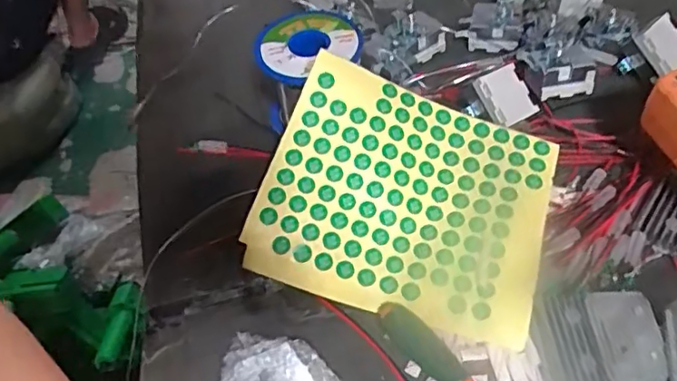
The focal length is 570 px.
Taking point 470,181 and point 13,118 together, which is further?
point 13,118

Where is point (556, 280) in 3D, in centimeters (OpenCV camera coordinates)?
(11.2, 4.6, 29.3)

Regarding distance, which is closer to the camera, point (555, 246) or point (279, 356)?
point (279, 356)

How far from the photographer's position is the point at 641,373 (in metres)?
0.261

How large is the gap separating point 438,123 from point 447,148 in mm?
16

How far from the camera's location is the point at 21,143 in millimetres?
1561

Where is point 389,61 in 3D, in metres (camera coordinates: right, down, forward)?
(0.035, -0.088, 0.390)

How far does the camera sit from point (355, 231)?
1.027 feet

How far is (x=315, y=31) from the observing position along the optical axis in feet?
1.186

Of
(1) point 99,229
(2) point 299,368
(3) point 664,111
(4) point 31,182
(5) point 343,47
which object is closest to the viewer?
(2) point 299,368

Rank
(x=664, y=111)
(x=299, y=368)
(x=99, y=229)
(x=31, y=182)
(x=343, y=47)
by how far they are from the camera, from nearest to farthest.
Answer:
(x=299, y=368) → (x=664, y=111) → (x=343, y=47) → (x=99, y=229) → (x=31, y=182)

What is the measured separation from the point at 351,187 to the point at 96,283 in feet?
2.531

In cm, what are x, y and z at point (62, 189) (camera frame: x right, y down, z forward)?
(-73.5, -0.4, 152.3)

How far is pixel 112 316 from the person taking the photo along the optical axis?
3.076ft

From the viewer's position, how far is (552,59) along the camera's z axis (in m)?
0.380

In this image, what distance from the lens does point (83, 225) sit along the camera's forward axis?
1.047 m

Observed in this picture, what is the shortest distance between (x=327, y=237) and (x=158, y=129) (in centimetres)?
17.4

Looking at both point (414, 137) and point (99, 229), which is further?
point (99, 229)

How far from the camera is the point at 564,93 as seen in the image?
1.258 ft

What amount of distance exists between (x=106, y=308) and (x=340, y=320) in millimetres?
772

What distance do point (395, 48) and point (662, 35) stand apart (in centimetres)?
17.5

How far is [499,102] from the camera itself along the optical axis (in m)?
0.357
